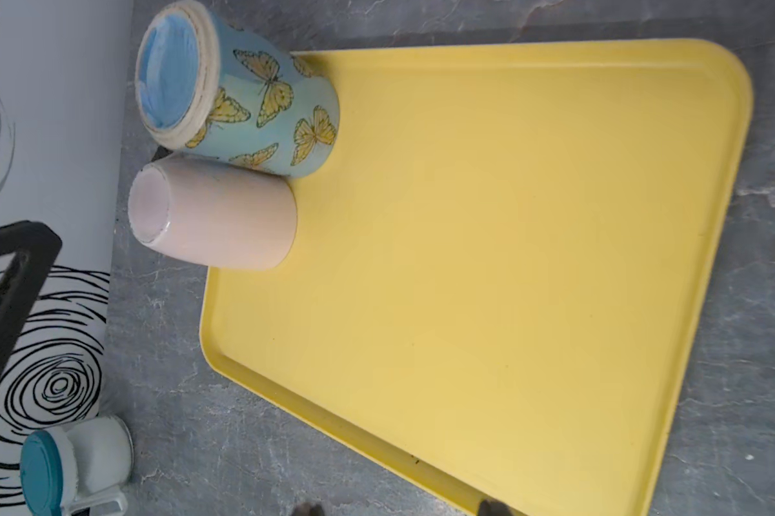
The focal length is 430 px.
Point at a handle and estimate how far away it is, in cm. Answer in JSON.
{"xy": [110, 496], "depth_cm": 48.5}
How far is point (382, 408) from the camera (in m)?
0.32
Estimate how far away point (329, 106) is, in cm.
33.1
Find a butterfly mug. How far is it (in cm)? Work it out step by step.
Pixel: (235, 100)
Endpoints: (202, 155), (266, 40)
Span in the image = √((266 - 202)² + (155 - 40)²) = 132 px
True span ≈ 8.1 cm
Distance = focal length × true span / span in the image = 430 × 8.1 / 132 = 26.4 cm
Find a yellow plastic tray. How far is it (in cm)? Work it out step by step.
Pixel: (472, 318)
Endpoints: (405, 478), (519, 44)
Span in the image = √((519 - 405)² + (478 - 44)²) = 449 px
True span ≈ 27.2 cm
Distance = focal length × true span / span in the image = 430 × 27.2 / 449 = 26.0 cm
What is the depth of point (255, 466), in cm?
39.6
